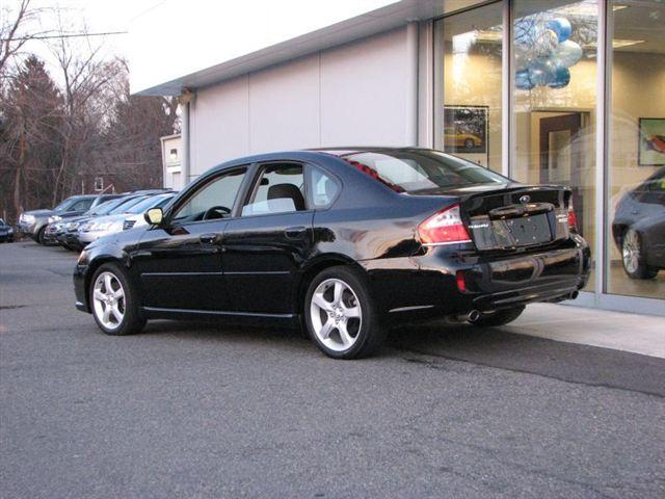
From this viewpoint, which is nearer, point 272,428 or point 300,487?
point 300,487

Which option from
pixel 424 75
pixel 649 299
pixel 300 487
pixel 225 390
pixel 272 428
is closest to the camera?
pixel 300 487

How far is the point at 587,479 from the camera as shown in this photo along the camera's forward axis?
3756 millimetres

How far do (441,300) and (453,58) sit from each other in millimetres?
6850

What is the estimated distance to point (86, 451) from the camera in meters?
4.41

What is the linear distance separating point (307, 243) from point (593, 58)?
15.8 feet

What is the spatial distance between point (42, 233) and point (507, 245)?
2496 cm

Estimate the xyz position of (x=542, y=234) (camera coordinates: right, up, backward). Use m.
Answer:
(1.58, 0.11, -6.24)

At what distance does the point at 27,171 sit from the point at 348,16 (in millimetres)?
43364

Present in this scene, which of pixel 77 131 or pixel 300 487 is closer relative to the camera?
pixel 300 487

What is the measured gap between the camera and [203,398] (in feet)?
17.7

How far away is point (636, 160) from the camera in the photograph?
29.7 feet

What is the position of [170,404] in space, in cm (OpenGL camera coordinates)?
(-102, -99, -527)

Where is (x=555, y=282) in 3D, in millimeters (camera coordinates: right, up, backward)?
(1677, -246, -6254)

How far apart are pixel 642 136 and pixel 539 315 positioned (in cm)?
239

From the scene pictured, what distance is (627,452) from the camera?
4.12 m

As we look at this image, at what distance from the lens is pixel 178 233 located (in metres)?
7.37

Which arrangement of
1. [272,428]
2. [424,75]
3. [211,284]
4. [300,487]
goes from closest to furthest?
[300,487]
[272,428]
[211,284]
[424,75]

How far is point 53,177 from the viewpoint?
173ft

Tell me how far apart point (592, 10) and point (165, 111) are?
5117 cm

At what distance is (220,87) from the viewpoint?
18484 mm

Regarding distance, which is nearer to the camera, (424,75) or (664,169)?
(664,169)

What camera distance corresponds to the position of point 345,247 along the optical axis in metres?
6.11
